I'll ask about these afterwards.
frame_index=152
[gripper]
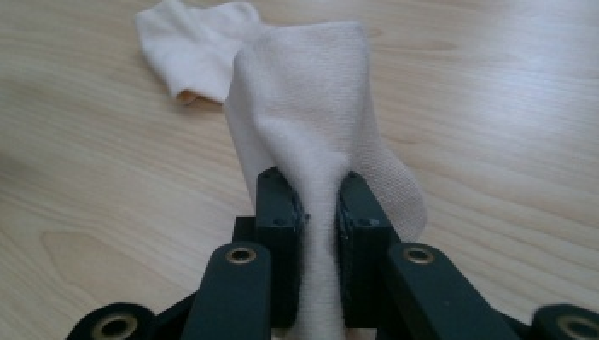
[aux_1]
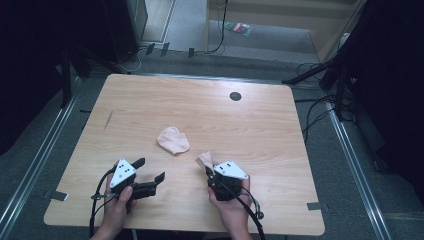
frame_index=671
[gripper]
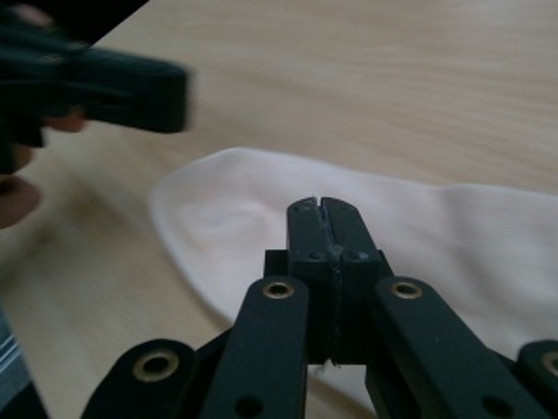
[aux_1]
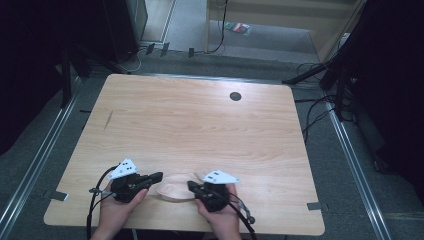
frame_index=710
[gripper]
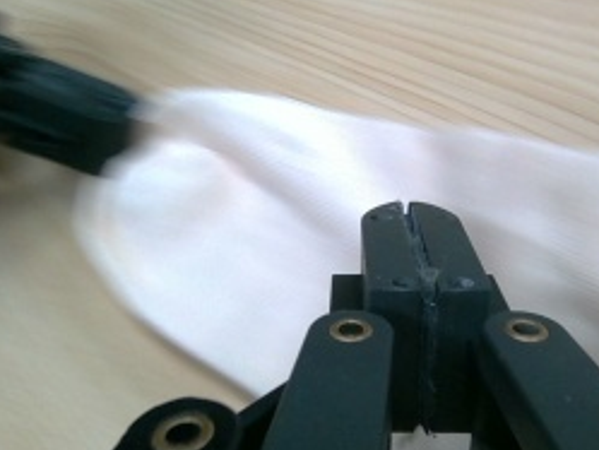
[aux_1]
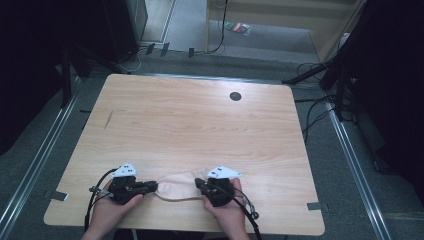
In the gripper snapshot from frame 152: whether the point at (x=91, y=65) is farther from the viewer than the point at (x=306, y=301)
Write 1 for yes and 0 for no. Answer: 1
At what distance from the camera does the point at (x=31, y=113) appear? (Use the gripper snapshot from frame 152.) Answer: ~23.3 centimeters
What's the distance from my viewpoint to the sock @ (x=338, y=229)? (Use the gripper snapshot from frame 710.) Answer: ~15.6 centimeters
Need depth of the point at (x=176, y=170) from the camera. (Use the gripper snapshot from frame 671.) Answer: ~23.0 centimeters
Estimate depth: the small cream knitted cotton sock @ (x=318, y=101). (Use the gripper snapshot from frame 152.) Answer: ~9.8 centimeters
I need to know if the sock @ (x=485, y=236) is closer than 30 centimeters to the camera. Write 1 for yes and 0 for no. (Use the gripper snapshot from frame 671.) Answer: 1
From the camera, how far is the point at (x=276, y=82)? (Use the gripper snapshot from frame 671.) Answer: ~24.6 centimeters
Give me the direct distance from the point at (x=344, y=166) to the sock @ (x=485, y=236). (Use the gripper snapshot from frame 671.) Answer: ~7.1 centimeters
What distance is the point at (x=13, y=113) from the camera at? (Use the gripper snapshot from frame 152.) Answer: ~23.4 centimeters
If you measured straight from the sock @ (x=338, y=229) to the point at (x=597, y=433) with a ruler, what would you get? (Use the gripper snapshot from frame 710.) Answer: ~11.0 centimeters
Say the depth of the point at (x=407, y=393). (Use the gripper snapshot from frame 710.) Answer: ~7.9 centimeters
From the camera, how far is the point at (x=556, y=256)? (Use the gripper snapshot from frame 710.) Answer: ~12.8 centimeters
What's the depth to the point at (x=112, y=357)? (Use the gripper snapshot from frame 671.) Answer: ~17.0 centimeters
